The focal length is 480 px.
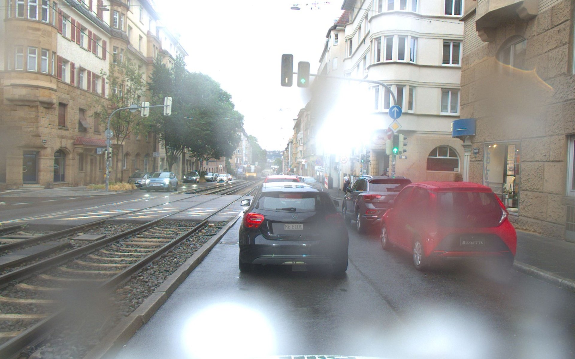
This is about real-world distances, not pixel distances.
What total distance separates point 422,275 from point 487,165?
9466mm

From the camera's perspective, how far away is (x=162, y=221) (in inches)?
612

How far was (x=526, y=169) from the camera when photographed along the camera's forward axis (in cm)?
1352

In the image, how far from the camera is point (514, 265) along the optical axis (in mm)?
7963

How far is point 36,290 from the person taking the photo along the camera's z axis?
22.3 ft

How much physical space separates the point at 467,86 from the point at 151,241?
41.0 feet

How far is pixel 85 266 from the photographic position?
864 centimetres

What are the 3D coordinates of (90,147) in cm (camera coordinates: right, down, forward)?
(-1655, -233, 3978)

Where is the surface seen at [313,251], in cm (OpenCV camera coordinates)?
(32, 108, 726)

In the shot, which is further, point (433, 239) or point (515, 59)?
point (515, 59)

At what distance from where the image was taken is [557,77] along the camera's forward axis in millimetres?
12080

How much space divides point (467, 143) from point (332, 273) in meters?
11.7

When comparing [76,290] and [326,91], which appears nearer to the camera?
[76,290]

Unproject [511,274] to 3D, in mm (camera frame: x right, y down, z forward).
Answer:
(3569, 1518, 7874)

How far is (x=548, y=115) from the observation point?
12.5 m

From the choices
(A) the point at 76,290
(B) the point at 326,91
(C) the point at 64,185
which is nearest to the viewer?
(A) the point at 76,290

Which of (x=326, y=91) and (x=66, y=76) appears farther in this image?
(x=326, y=91)

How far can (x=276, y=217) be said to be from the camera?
7.31 meters

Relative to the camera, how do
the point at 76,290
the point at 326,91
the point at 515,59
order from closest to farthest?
the point at 76,290 → the point at 515,59 → the point at 326,91

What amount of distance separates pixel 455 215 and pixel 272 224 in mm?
3045

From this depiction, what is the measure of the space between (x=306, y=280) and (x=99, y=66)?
41254 millimetres

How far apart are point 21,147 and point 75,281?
29.6 meters

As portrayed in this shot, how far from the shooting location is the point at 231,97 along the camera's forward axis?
78.2 meters
